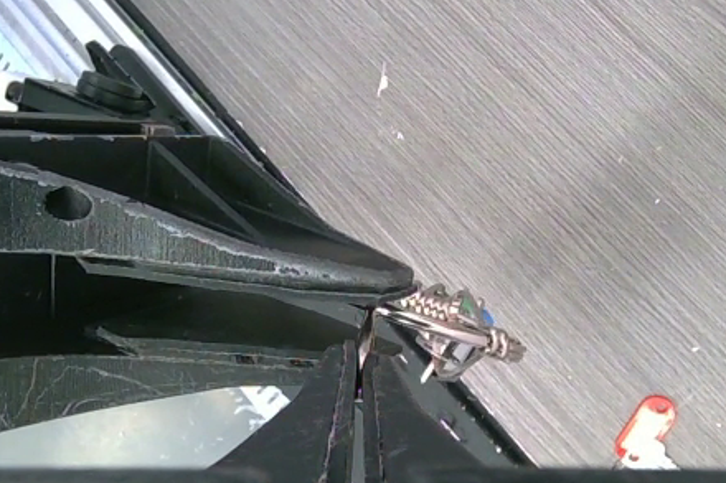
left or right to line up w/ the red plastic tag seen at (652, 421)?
Confirmed: right.
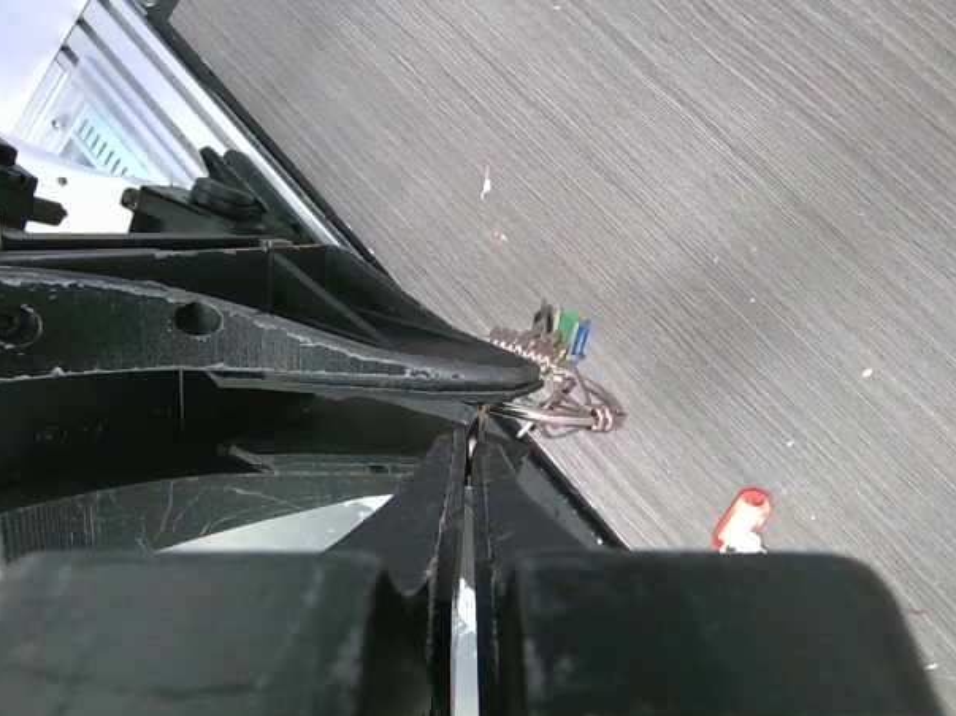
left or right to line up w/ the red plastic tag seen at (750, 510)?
Confirmed: right.
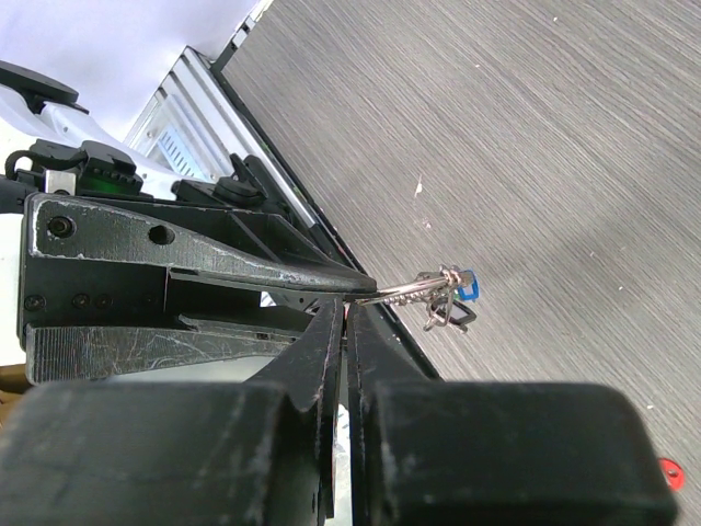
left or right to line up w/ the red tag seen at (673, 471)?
Confirmed: right.
